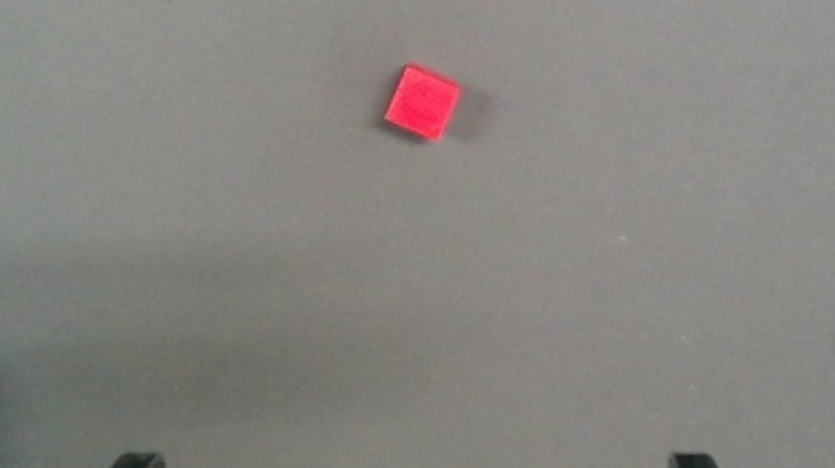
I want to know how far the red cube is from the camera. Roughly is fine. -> 536 mm
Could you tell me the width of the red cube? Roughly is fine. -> 36 mm
